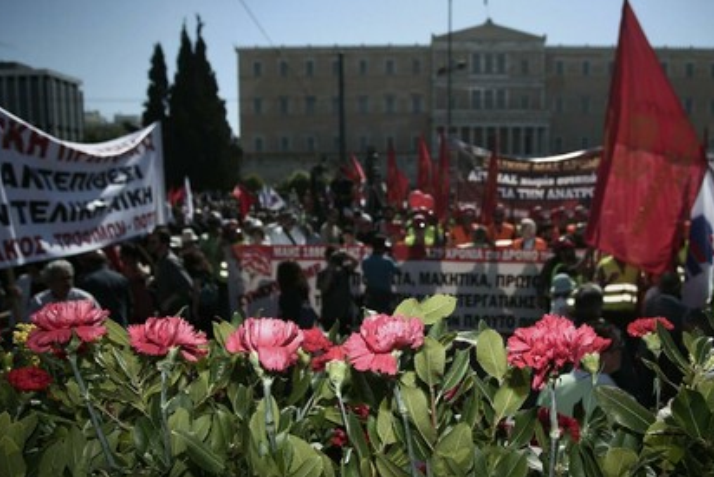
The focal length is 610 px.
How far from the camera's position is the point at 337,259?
19.7ft

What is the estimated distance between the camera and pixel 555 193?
36.4 feet

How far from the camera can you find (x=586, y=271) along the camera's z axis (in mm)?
5903

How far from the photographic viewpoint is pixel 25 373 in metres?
1.51

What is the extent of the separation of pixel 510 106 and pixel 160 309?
63.5 m

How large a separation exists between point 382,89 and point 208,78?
2714 cm

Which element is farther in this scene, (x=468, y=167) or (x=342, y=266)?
(x=468, y=167)

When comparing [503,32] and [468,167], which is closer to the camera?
[468,167]

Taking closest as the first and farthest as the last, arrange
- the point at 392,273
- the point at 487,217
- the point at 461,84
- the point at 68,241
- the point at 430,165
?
the point at 68,241 → the point at 392,273 → the point at 487,217 → the point at 430,165 → the point at 461,84

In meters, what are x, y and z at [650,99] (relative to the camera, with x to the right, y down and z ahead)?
(2.15, -1.02, 4.32)

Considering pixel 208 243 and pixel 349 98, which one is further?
pixel 349 98

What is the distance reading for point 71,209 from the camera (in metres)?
4.19

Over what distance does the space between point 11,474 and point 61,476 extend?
11 centimetres

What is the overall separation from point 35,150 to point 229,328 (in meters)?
2.89

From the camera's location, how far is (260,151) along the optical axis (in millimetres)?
68973

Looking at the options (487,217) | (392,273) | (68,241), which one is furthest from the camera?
(487,217)

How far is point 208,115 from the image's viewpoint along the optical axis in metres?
42.9

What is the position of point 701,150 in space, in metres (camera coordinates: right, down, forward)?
(2.52, -0.65, 4.28)

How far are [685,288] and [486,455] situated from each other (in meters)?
4.83

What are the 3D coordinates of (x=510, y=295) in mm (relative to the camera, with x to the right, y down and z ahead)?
(1414, 526, 5539)

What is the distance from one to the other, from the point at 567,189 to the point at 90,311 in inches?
414

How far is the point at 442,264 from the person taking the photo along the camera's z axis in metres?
5.82

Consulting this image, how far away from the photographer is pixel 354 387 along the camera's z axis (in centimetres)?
125
